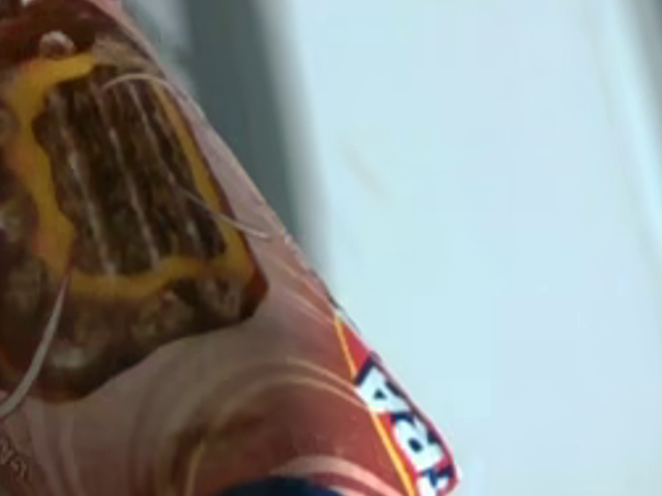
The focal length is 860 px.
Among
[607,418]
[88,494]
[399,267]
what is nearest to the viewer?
[88,494]

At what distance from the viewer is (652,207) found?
53.2cm

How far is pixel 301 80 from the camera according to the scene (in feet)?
2.006

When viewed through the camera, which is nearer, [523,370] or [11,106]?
[11,106]

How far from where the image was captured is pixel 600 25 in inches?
20.84

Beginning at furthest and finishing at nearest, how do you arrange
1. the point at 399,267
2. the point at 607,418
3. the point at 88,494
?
the point at 399,267 → the point at 607,418 → the point at 88,494

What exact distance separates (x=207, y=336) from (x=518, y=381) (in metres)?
0.517

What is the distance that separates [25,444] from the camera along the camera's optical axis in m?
0.087

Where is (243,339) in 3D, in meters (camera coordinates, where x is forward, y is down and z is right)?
(0.089, 0.009, -0.009)

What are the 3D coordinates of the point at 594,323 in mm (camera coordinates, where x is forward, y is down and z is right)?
(555, 48, 164)

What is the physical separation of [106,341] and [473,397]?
52.9 cm

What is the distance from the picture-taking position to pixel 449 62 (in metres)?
0.568

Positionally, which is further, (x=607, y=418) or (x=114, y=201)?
(x=607, y=418)

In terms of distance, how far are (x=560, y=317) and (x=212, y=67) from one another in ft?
1.081

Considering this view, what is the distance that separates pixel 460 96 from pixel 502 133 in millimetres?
37

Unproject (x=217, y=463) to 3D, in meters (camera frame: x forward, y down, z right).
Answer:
(0.081, 0.021, -0.011)

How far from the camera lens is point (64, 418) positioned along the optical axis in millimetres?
87

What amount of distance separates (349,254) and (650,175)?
8.01 inches

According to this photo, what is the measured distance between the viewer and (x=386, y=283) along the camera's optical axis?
2.003ft

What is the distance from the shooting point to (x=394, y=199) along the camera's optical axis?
0.599 m

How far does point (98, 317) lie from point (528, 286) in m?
0.501

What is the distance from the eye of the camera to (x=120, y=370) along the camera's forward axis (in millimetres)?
88

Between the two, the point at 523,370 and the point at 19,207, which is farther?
the point at 523,370
